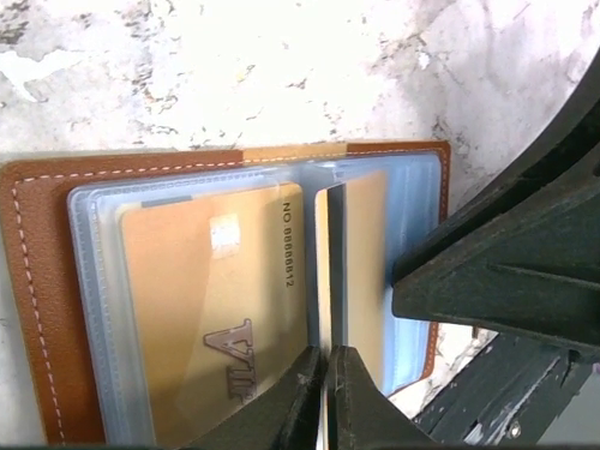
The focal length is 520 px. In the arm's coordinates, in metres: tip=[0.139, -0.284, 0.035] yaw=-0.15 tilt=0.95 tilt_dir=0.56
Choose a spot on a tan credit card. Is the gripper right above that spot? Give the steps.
Tan credit card: pixel (214, 246)
Going straight down, the gripper lands at: (269, 332)
Error right in the image ≈ -0.025 m
Error up in the image ≈ 0.035 m
Image right, in the arm's axes = (cos(yaw), sin(yaw)) = (cos(-0.15), sin(-0.15)) = (0.989, -0.149)
Image up, in the arm's axes = (-sin(yaw), cos(yaw)) = (0.149, 0.989)
Move = error right × image right + error up × image up = -0.025 × (0.989, -0.149) + 0.035 × (0.149, 0.989) = (-0.020, 0.038) m
Goal = tip + move = (0.139, -0.284) + (-0.020, 0.038) = (0.119, -0.246) m
Distance to move = √((-0.020)² + 0.038²) = 0.043 m
Lined up (within 0.02 m)? 0.043 ≥ 0.02, so no
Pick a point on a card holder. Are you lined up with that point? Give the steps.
Card holder: pixel (37, 183)
Going straight down, the gripper lands at: (269, 332)
Error right in the image ≈ -0.061 m
Error up in the image ≈ 0.053 m
Image right, in the arm's axes = (cos(yaw), sin(yaw)) = (cos(-0.15), sin(-0.15)) = (0.989, -0.149)
Image up, in the arm's axes = (-sin(yaw), cos(yaw)) = (0.149, 0.989)
Move = error right × image right + error up × image up = -0.061 × (0.989, -0.149) + 0.053 × (0.149, 0.989) = (-0.052, 0.062) m
Goal = tip + move = (0.139, -0.284) + (-0.052, 0.062) = (0.087, -0.222) m
Distance to move = √((-0.052)² + 0.062²) = 0.081 m
Lined up (within 0.02 m)? 0.081 ≥ 0.02, so no
